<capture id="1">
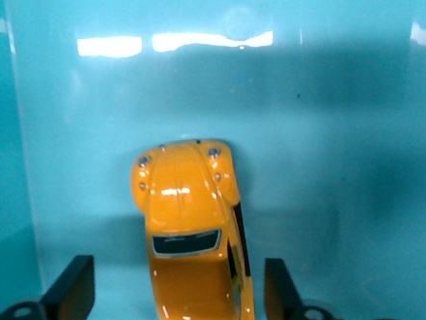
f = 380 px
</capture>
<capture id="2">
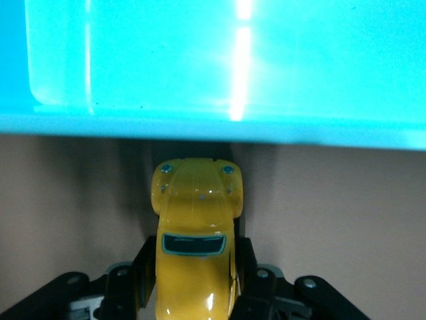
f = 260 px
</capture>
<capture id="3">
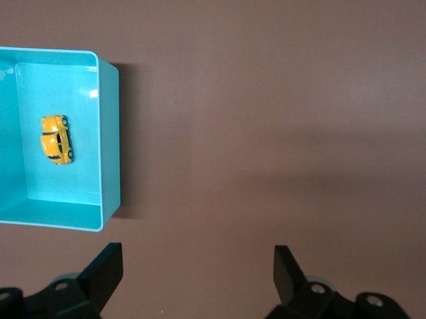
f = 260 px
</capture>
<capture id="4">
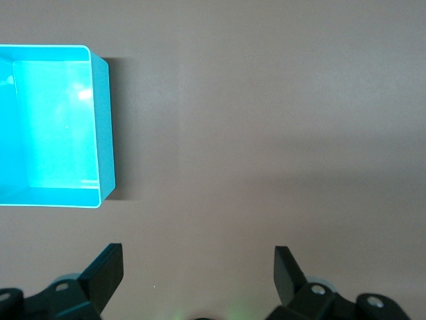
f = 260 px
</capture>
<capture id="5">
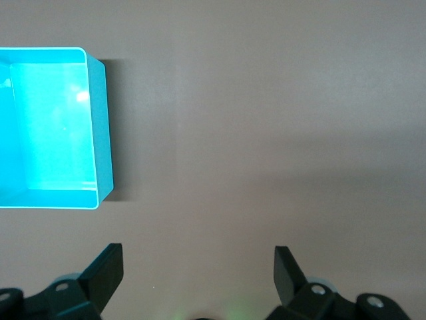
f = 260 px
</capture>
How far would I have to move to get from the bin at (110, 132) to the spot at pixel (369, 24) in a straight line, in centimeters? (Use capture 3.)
~53 centimeters
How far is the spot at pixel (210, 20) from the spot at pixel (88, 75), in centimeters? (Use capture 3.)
~27 centimeters
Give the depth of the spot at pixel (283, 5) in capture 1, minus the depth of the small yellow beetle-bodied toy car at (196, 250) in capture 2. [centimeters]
5 centimeters
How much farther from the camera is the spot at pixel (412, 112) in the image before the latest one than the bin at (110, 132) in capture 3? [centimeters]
9 centimeters
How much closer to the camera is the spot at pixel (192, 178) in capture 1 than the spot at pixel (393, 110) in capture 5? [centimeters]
42 centimeters
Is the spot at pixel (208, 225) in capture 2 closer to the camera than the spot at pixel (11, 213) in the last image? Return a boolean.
true
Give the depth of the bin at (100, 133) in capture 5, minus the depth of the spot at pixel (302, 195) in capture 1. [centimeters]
37 centimeters
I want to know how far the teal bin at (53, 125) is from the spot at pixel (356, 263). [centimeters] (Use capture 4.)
~83 centimeters
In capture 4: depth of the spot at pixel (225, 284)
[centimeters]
~68 centimeters
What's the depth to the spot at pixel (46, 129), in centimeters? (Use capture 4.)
~61 centimeters
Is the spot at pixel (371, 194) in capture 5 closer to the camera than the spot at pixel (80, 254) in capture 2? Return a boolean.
false
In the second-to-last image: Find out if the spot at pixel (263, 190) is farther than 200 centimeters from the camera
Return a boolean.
false
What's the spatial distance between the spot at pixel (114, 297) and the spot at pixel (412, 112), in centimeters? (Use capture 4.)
~88 centimeters
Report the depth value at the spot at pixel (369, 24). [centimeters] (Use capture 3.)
~47 centimeters
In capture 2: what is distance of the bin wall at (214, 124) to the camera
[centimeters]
~14 centimeters
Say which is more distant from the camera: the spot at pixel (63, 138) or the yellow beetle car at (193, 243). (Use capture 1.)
the spot at pixel (63, 138)
